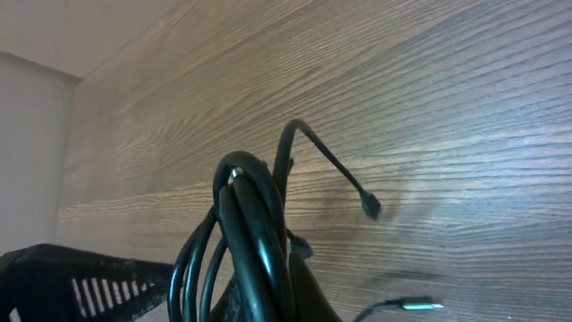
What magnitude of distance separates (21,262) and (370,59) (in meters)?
0.32

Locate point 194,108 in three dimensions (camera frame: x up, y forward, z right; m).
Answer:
(0.086, 0.493, -0.152)

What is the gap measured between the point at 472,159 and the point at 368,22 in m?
0.18

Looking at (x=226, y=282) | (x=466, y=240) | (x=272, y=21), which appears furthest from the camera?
(x=272, y=21)

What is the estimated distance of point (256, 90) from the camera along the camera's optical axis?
1.342 ft

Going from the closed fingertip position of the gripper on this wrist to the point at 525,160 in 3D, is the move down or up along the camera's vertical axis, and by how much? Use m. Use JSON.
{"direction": "up", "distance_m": 0.034}

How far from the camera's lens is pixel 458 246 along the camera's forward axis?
24.0 centimetres

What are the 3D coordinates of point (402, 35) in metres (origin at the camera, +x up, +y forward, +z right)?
(0.127, 0.296, 0.122)

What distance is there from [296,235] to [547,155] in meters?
0.24

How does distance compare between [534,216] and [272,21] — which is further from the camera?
[272,21]

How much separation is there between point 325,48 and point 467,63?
0.15 metres

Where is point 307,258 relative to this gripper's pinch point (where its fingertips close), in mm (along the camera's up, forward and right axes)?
(-74, 225, 27)

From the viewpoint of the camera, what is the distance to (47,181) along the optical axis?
0.81 m

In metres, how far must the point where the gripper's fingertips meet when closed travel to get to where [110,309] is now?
0.13

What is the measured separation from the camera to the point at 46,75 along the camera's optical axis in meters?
0.84

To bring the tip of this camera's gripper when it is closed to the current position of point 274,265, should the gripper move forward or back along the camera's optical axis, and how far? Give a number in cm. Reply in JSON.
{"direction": "back", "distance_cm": 3.5}

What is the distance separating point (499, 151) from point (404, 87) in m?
0.10

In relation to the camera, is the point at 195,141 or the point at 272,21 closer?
the point at 272,21

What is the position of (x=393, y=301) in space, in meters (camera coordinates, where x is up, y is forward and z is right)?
(-0.130, 0.263, 0.101)

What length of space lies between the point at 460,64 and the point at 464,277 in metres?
0.18

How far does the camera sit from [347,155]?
31.2 cm

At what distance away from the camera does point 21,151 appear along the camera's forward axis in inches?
30.62

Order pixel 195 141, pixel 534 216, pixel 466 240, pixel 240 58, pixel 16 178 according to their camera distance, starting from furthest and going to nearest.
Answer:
pixel 16 178, pixel 195 141, pixel 240 58, pixel 466 240, pixel 534 216

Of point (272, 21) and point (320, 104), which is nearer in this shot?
point (320, 104)

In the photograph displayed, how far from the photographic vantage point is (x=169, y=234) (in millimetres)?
481

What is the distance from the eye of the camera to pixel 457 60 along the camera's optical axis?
0.26 m

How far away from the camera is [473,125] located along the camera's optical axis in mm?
247
